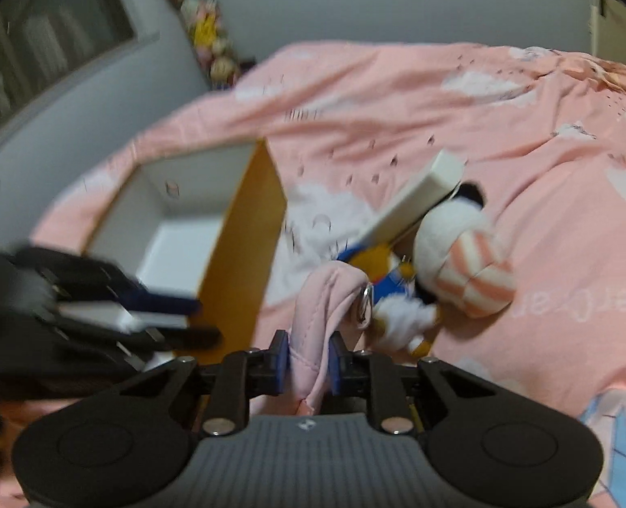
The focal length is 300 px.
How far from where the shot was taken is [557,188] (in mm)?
228

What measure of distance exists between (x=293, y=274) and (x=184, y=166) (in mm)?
224

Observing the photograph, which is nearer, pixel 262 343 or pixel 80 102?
pixel 262 343

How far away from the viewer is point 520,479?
33 millimetres

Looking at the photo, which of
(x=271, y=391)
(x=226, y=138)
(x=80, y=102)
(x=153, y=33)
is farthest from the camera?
(x=153, y=33)

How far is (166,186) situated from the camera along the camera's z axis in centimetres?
43.5

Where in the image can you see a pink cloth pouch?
[325,301]

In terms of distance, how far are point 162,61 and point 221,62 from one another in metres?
0.452

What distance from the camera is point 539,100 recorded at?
0.489 m

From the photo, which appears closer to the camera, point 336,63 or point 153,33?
point 336,63

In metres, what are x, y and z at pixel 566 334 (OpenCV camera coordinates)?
(0.163, 0.049, 0.139)

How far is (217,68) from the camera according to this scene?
1.851m

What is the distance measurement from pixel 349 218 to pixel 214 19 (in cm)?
209.9

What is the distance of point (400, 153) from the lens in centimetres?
45.2

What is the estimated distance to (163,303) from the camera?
194 mm

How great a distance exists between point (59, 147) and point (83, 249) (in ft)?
4.334

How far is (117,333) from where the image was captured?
0.140 m

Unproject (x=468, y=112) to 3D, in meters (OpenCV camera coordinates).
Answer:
(0.295, -0.271, 0.480)
